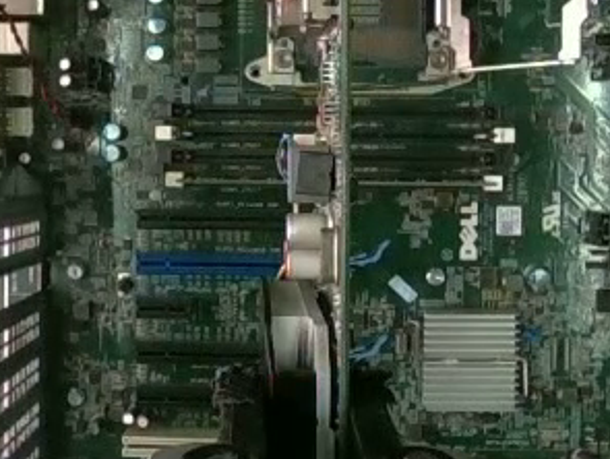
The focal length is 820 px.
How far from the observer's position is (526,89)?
364 mm

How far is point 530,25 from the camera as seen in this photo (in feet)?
1.185

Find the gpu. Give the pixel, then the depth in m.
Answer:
(309, 278), 0.159 m

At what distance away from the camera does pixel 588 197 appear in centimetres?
36.7

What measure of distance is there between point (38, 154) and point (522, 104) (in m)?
0.219

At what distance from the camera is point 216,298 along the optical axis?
0.371 m

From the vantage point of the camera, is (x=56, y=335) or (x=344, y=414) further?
(x=56, y=335)

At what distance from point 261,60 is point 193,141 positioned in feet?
0.155

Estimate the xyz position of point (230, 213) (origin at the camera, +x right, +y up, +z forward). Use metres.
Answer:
(-0.034, 0.007, 0.367)

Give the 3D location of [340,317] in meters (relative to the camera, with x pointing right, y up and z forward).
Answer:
(0.006, -0.015, 0.144)

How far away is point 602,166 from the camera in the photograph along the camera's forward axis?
36.6 centimetres

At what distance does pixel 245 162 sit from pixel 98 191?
69mm

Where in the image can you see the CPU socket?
(387, 11)

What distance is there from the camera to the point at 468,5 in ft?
1.160

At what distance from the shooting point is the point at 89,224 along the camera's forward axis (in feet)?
1.210

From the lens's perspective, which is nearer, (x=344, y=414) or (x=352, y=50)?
(x=344, y=414)

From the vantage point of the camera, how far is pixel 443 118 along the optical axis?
0.363m

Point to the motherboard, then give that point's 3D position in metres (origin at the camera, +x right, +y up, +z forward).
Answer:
(511, 216), at (0.092, 0.007, 0.368)

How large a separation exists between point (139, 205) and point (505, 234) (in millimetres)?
165
